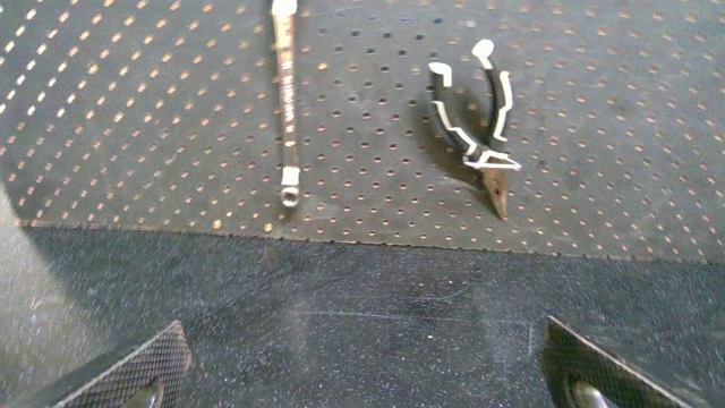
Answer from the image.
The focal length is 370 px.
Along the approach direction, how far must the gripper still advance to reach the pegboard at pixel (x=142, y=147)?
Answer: 24.8 cm.
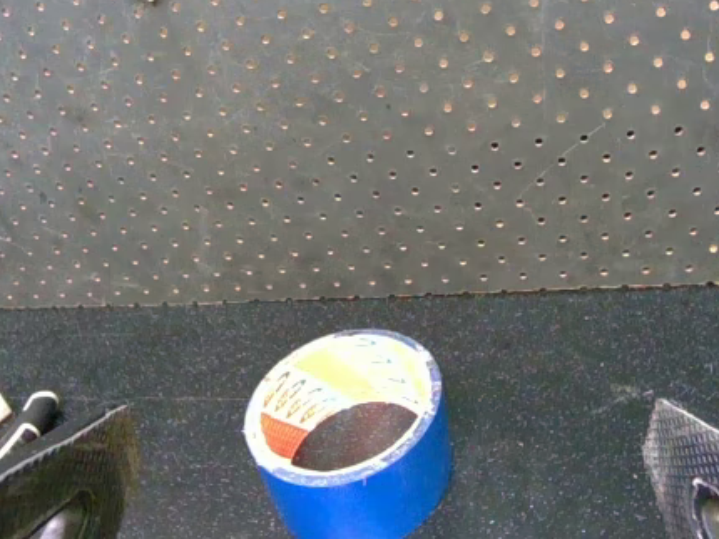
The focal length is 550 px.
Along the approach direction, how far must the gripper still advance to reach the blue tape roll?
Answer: 6.6 cm.
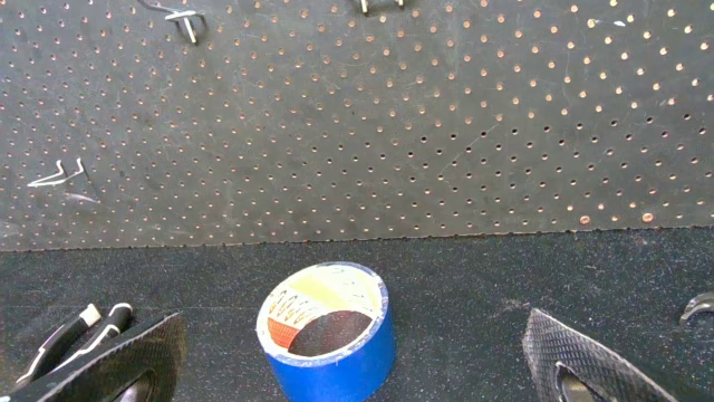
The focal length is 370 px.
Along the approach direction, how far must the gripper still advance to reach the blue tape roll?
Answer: 6.6 cm.
